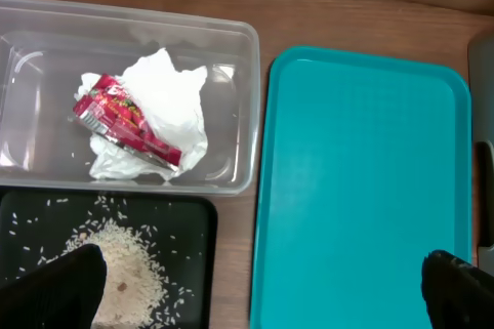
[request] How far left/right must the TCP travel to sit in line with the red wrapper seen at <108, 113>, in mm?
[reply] 180 millimetres to the left.
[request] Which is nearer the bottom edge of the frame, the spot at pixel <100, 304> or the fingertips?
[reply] The spot at pixel <100, 304> is nearer the bottom of the frame than the fingertips.
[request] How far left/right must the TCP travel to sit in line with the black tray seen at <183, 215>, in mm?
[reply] 103 millimetres to the left.
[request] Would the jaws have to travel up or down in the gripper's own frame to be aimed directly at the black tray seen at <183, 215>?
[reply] For pointing at the black tray seen at <183, 215>, the required vertical shift in the gripper's frame is down.
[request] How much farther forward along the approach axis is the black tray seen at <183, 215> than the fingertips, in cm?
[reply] 27.0 centimetres ahead.
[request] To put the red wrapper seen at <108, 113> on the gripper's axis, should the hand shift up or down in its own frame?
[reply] For pointing at the red wrapper seen at <108, 113>, the required vertical shift in the gripper frame is down.
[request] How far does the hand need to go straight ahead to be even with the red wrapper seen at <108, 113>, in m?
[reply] The red wrapper seen at <108, 113> is 0.285 metres ahead.
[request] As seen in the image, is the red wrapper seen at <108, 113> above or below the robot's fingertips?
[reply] The red wrapper seen at <108, 113> appears above the robot's fingertips in the image.
